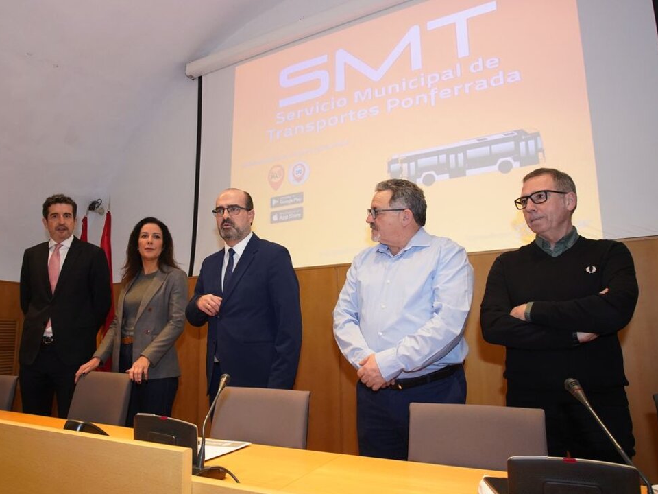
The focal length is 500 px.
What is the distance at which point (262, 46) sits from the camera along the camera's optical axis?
4.15 m

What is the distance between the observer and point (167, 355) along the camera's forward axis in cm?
258

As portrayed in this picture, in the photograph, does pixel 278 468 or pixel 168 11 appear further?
pixel 168 11

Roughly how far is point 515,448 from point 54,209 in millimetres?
2944

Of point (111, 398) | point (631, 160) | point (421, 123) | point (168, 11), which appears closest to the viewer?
point (111, 398)

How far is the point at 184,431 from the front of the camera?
1.20m

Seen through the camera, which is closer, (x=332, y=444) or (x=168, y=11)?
(x=332, y=444)

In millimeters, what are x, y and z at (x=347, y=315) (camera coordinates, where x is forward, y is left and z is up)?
(2175, -80, -298)

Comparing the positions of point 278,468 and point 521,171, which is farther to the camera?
point 521,171

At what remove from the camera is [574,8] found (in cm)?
303

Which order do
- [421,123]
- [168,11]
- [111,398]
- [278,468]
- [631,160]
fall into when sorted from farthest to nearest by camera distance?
[168,11]
[421,123]
[631,160]
[111,398]
[278,468]

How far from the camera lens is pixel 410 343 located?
182 centimetres

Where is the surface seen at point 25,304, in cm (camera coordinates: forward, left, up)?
(311, 194, -37)

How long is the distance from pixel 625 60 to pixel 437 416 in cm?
244

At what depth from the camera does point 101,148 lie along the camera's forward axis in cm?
481

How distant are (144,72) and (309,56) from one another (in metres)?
1.70

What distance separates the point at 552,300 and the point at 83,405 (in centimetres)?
205

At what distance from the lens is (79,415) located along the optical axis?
2231 mm

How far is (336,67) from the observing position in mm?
3791

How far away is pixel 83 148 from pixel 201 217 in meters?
1.42

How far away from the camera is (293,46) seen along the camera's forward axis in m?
4.05

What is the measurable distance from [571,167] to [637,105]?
1.54 ft

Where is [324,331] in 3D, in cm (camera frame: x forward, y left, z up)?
(342, 3, -58)
